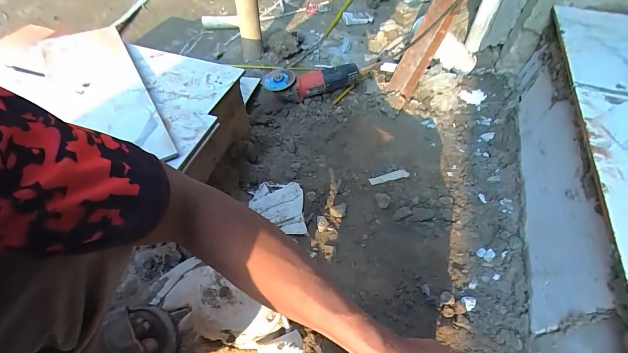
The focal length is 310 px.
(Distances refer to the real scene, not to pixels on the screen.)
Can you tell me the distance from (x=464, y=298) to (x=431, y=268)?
0.242ft

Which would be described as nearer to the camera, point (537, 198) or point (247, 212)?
point (247, 212)

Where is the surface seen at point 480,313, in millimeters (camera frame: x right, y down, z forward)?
(296, 244, 544)

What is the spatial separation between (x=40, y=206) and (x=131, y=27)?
4.148 feet

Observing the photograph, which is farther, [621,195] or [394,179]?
[394,179]

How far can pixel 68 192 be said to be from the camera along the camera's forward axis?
190mm

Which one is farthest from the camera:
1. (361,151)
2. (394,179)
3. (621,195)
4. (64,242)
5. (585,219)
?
(361,151)

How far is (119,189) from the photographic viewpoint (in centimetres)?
21.2

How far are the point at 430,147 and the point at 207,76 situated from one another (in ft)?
1.894

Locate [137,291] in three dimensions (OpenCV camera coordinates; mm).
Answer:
(-321, 210, 558)

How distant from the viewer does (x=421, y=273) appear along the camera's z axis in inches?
23.38

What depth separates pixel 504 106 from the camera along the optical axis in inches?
33.70

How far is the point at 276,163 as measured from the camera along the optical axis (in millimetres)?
736

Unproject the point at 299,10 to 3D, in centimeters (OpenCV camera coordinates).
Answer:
(-5.9, -68.7, 126.5)

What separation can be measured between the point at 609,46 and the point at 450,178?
1.329 feet

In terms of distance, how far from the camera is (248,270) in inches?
10.98

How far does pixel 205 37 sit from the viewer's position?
106.8 cm

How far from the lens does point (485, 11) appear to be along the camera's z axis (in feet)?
3.114

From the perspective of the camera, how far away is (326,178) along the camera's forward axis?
0.727 m

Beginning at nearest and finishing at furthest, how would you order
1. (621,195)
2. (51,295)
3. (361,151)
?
(51,295) < (621,195) < (361,151)

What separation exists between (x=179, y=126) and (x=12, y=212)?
37.0 centimetres

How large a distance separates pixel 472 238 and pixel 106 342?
674mm

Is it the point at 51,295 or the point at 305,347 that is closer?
the point at 51,295
